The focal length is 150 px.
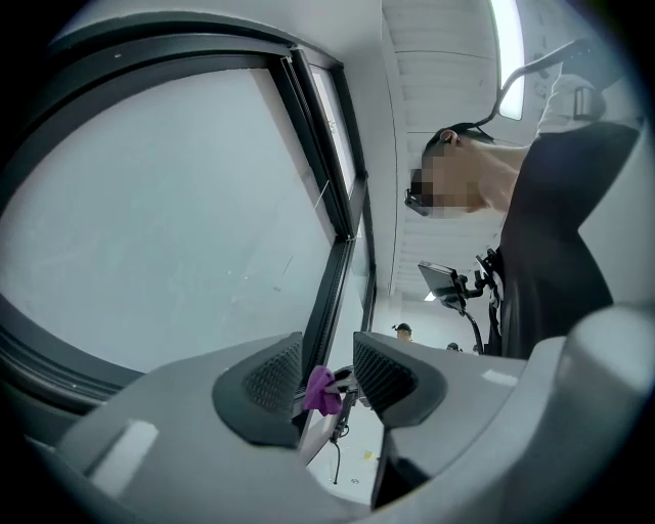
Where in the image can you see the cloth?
(320, 393)

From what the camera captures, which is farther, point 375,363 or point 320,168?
point 320,168

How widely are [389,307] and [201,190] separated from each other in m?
4.243

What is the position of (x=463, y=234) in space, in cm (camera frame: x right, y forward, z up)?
(198.1, 183.9, 39.7)

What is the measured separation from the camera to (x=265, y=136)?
333 mm

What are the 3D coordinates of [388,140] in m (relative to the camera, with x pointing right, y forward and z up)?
(0.557, 1.172, 1.132)

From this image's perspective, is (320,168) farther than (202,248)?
Yes

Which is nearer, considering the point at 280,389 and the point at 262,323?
the point at 280,389

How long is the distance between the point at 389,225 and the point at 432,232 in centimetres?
68.3

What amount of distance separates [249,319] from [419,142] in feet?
6.403

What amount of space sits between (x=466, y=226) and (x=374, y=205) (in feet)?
4.497

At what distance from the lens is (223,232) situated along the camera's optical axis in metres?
0.278

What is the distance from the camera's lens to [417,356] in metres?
0.067

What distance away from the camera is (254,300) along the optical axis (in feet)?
1.204

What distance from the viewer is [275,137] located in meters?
0.368

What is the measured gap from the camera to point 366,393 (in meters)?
0.092

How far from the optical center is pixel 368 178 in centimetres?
156.7

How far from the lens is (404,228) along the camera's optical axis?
2104mm
